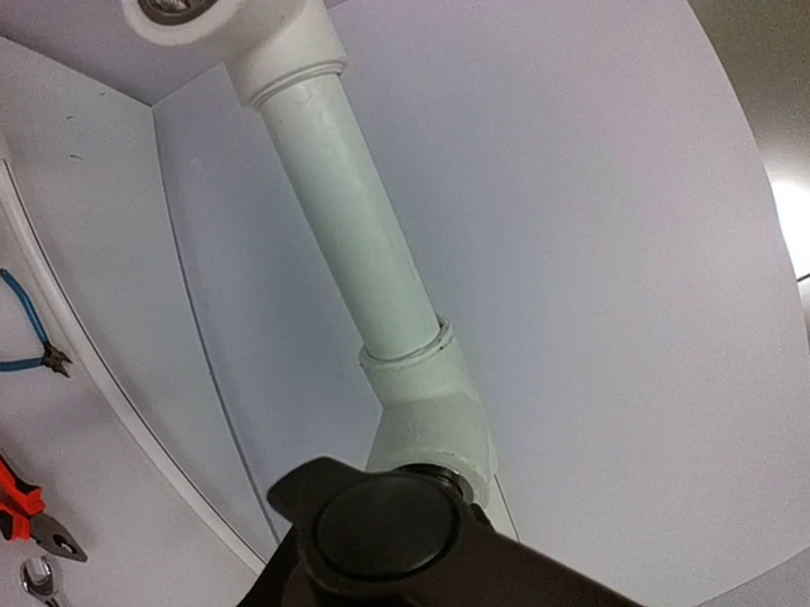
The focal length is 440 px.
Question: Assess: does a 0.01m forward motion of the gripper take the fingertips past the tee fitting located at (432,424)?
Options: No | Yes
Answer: No

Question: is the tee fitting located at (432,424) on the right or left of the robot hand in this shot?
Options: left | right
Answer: right

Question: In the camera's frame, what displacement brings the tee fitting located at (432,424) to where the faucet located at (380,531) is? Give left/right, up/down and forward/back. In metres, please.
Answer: left by 0.013m / down by 0.003m / back by 0.057m

